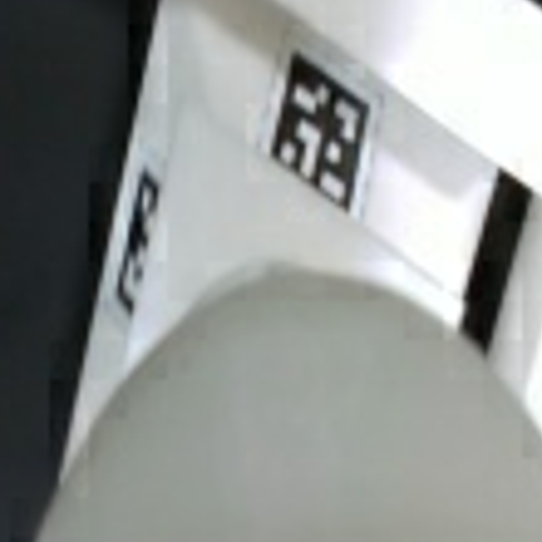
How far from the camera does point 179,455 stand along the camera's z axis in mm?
68

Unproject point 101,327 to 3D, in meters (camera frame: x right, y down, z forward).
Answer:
(-0.043, 0.008, 0.195)

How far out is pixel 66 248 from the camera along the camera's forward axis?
0.205m

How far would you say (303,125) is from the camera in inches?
7.26

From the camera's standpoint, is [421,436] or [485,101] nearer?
[421,436]

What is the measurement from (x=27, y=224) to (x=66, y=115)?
0.064 ft

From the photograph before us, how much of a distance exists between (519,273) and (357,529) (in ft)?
0.447

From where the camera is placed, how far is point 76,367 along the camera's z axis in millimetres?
208

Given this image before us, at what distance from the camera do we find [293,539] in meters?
0.067

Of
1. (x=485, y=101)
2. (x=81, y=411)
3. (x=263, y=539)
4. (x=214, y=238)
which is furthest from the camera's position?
(x=81, y=411)

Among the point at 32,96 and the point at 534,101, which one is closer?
the point at 534,101

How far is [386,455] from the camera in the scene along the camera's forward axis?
6.8 cm

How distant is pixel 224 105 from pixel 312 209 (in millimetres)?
48

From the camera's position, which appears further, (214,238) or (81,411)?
(81,411)

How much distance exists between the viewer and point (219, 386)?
69 millimetres

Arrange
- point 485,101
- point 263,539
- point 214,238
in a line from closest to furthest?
point 263,539 → point 214,238 → point 485,101

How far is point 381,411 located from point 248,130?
0.388ft

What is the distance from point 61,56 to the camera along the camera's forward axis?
0.200m

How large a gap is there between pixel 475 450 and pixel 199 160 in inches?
3.17

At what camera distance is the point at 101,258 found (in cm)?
20.4

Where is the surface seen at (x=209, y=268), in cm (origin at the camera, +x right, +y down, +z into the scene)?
(-1.1, 0.0, 14.2)

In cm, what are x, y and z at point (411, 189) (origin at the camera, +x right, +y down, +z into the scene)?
(3.4, -1.1, 18.8)

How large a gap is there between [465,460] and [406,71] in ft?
0.353
